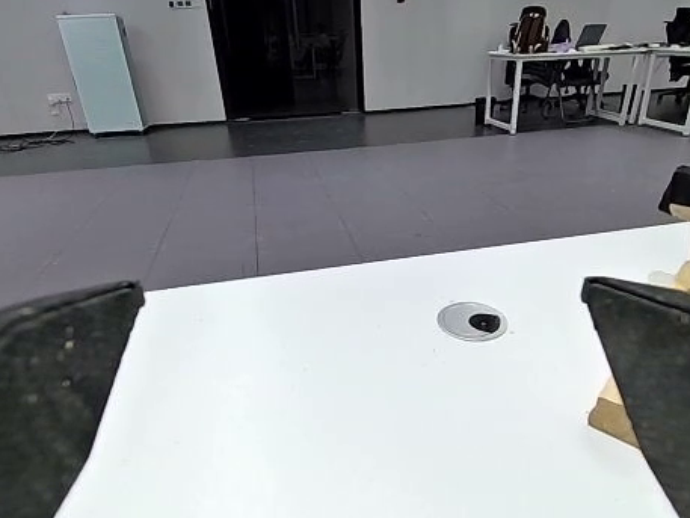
Input: Looking at this photo, what's the depth of the spot at [231, 292], in m? Just the number.
Output: 0.508
Input: closer to camera: the spot at [489, 502] or the spot at [47, 508]?
Output: spot at [47, 508]
Input: Depth estimate for the spot at [281, 372], please. (in m) Just the number.
Output: 0.372
